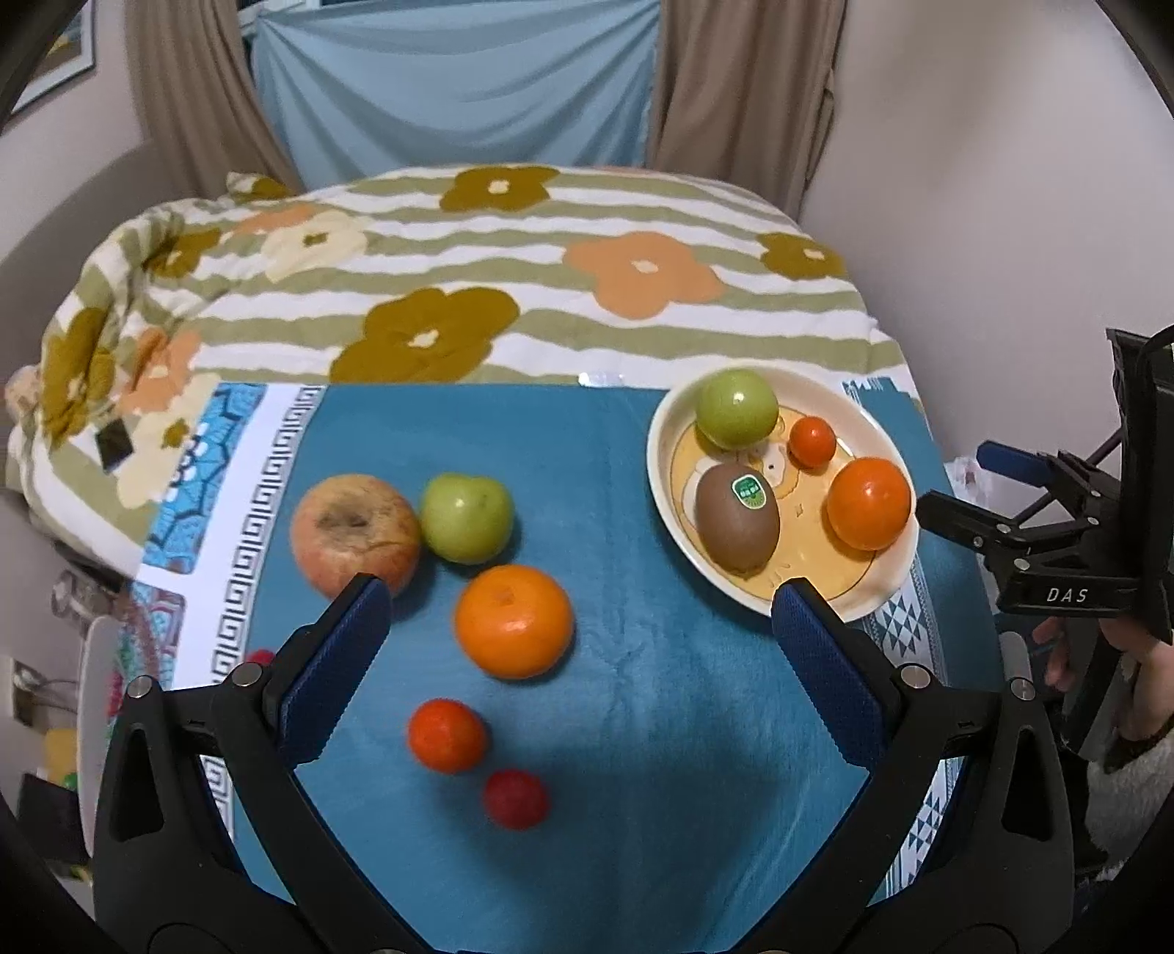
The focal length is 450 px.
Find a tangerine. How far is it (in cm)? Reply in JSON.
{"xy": [515, 617], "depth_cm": 19.4}
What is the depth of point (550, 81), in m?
1.039
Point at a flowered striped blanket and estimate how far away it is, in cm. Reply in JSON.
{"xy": [483, 273], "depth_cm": 72.7}
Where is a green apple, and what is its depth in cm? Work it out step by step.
Position in the image: (467, 514)
Endpoints: (419, 514), (512, 525)
Span in pixels = √((512 - 419)² + (525 - 514)²) = 94 px
Physical span ≈ 5.0 cm
Depth = focal length × physical span / span in pixels = 450 × 5.0 / 94 = 23.9 cm
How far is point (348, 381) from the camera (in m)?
0.586
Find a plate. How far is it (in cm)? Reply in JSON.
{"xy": [853, 581], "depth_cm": 24.7}
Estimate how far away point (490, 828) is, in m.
0.164
